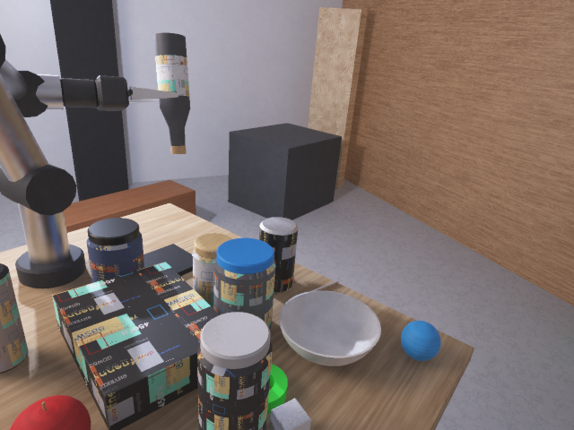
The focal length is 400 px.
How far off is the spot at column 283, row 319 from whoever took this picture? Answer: The camera is 0.584 m from the spot at column 283, row 319.
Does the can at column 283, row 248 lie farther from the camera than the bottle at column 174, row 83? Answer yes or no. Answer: No.
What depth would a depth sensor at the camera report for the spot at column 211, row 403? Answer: 0.375 m.
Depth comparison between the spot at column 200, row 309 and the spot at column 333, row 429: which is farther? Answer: The spot at column 200, row 309 is deeper.
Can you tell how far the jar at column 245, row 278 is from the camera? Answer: It's about 0.531 m away.
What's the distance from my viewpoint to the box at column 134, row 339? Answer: 0.496 m, roughly.
